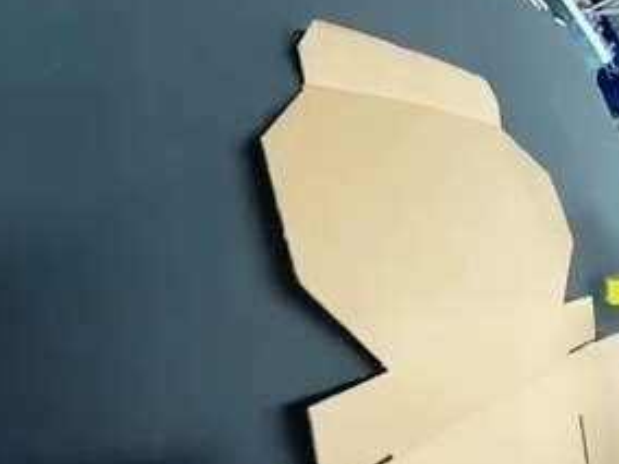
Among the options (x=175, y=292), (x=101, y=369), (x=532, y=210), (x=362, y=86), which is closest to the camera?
(x=101, y=369)

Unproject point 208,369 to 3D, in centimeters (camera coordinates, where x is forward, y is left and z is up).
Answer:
(14.7, 3.4, -4.5)

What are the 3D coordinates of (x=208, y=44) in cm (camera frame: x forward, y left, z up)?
(19.6, 4.5, 8.7)

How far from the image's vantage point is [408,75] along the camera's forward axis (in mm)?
269

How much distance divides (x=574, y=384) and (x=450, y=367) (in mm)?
149

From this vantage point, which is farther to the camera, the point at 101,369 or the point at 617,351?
the point at 617,351

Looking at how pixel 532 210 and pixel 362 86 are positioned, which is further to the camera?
pixel 532 210

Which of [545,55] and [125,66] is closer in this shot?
[125,66]

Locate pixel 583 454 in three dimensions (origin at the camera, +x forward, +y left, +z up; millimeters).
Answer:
(266, -204, -154)

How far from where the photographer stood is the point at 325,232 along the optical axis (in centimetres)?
18.9

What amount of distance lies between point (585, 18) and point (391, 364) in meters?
1.57

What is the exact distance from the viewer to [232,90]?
0.19 m

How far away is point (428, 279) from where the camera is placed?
0.22m

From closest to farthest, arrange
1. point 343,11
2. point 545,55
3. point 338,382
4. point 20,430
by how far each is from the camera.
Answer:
point 20,430, point 338,382, point 343,11, point 545,55

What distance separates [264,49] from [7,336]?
170mm

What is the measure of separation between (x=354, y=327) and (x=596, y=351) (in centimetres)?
26.0

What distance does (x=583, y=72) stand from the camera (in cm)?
60.2

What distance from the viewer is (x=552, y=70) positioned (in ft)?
1.59

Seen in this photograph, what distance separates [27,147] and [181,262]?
2.77 inches

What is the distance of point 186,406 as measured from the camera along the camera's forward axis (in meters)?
0.14

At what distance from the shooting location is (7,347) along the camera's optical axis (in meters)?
0.11

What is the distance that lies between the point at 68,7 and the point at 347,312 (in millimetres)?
179

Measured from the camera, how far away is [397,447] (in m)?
0.18
